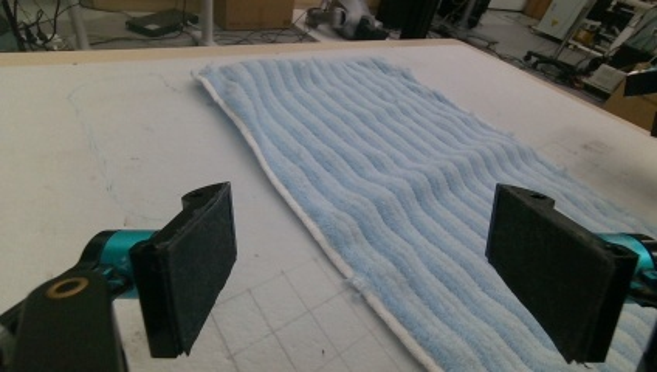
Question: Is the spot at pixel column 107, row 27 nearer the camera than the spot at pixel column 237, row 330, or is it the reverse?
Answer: the spot at pixel column 237, row 330

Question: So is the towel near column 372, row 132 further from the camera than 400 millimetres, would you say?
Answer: no

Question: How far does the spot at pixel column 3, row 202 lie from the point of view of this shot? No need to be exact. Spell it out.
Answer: one hundred seventy millimetres

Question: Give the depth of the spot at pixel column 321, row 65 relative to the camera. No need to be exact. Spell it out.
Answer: three hundred eighty-seven millimetres

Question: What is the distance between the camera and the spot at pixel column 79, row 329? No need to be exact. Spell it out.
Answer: forty-nine millimetres

